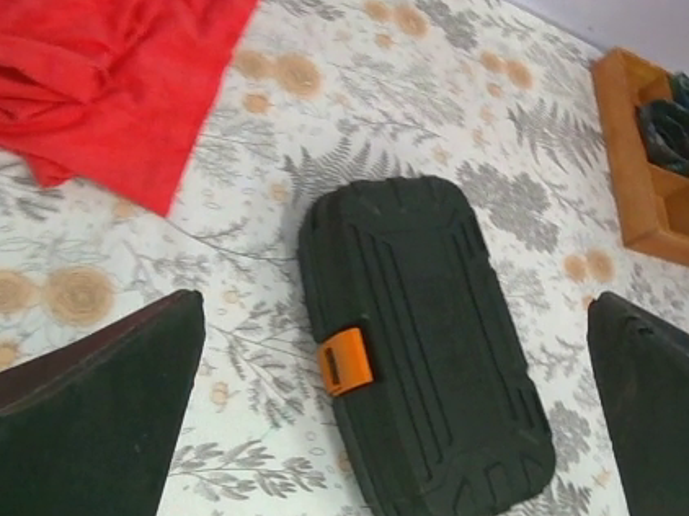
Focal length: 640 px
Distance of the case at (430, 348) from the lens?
About 0.43 meters
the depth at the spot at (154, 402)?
About 0.13 meters
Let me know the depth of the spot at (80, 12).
About 0.45 meters
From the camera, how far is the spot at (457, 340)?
About 0.44 meters
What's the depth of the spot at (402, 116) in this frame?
About 0.59 meters
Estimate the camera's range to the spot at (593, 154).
About 0.71 meters
